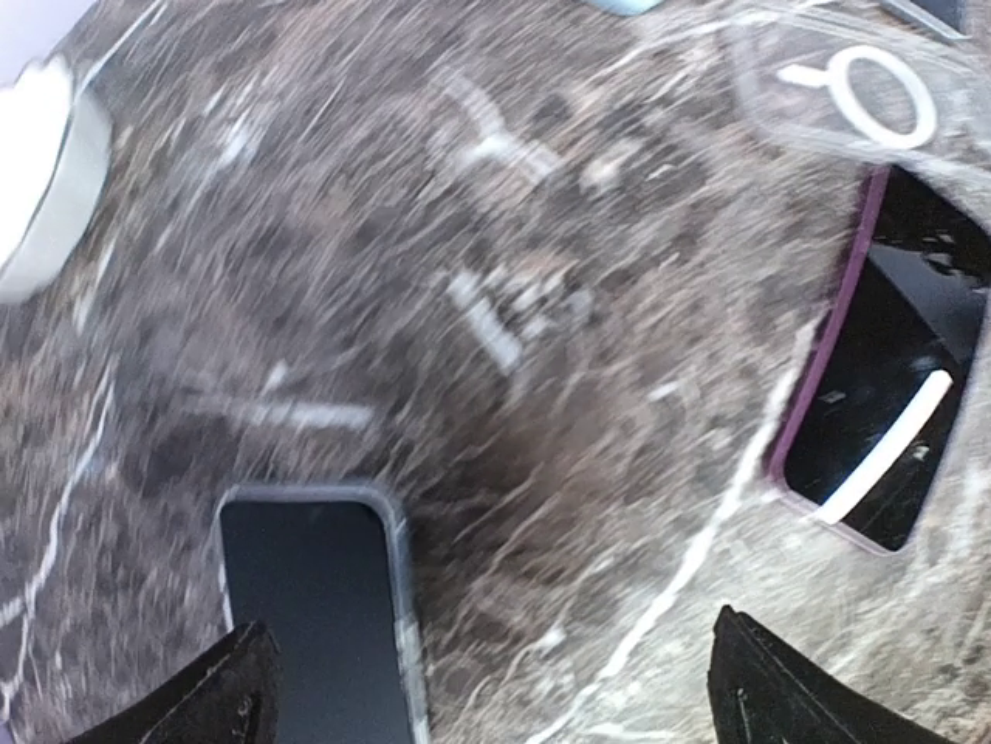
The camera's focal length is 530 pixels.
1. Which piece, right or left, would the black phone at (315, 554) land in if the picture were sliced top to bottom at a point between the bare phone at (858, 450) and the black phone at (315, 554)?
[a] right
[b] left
[b] left
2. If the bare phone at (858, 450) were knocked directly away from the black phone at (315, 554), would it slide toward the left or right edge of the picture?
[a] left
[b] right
[b] right
